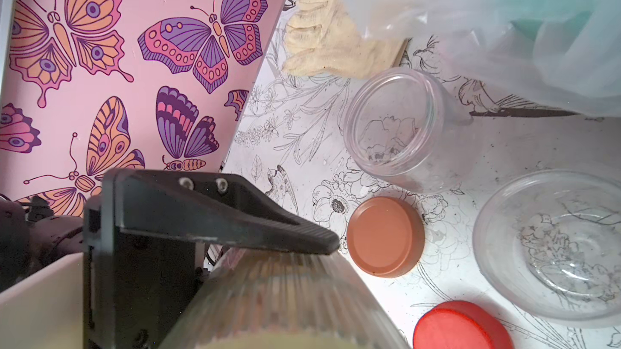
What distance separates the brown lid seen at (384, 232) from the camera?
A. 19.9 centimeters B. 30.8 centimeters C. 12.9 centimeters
B.
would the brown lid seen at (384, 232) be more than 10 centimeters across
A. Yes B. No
B.
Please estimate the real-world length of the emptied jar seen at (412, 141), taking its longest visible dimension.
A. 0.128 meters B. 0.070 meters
A.
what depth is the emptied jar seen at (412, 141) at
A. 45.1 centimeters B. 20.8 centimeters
B.
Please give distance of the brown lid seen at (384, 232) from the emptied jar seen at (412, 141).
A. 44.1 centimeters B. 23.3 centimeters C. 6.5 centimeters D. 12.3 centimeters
D.
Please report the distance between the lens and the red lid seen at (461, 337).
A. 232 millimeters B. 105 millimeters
A.
